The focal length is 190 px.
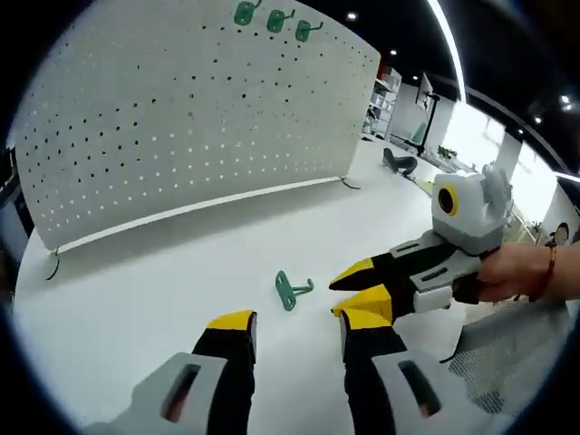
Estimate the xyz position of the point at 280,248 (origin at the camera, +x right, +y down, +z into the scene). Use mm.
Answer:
(-19, 36, 254)

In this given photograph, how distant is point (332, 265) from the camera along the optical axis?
24.5cm

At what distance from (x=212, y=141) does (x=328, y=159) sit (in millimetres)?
267

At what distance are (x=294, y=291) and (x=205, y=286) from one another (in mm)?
99

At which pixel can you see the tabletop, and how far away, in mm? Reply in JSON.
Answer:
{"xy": [146, 272], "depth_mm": 173}

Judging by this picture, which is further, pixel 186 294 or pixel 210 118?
pixel 210 118

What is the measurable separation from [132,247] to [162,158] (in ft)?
0.428

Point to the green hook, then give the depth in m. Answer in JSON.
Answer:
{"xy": [291, 290], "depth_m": 0.188}

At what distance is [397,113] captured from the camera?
389.9cm

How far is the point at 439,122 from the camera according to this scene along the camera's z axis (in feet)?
11.567

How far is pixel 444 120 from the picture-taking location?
3.413 m

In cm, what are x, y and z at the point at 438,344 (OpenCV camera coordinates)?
(18.3, 15.7, 15.3)

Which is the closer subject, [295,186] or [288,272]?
[288,272]

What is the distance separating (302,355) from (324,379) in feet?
0.106

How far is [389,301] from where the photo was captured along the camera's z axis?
0.120m

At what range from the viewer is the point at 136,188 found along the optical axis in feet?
0.652

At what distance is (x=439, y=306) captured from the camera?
10.6 cm

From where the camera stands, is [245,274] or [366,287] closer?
[366,287]

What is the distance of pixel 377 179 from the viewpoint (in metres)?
0.568
